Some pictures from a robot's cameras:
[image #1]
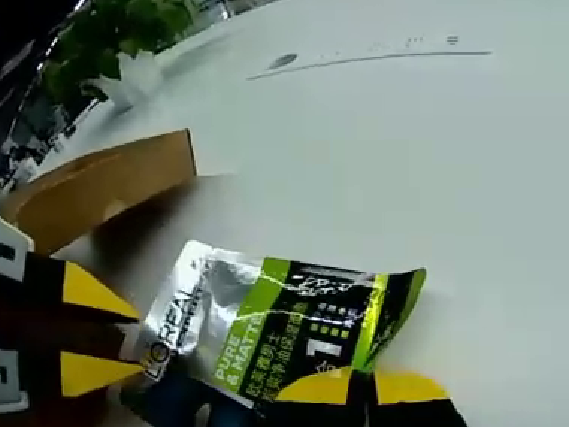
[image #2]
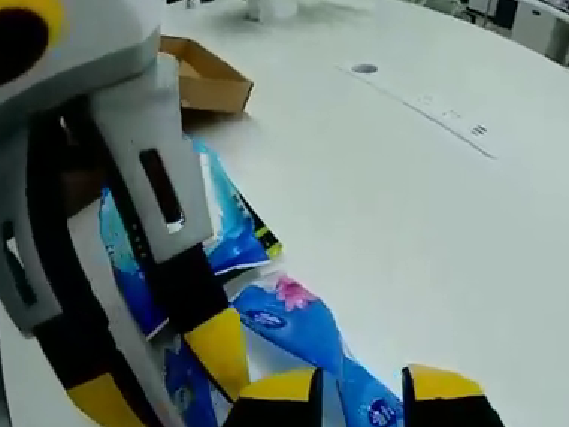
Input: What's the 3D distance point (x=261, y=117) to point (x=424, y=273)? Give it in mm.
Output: 266 millimeters.
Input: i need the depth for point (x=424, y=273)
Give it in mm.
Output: 209 millimeters.
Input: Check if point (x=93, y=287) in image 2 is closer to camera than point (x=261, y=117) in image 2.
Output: Yep.
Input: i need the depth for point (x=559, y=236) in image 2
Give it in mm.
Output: 206 millimeters.
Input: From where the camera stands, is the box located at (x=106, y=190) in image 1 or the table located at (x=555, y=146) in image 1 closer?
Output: The table.
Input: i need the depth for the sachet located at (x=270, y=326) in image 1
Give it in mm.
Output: 146 millimeters.
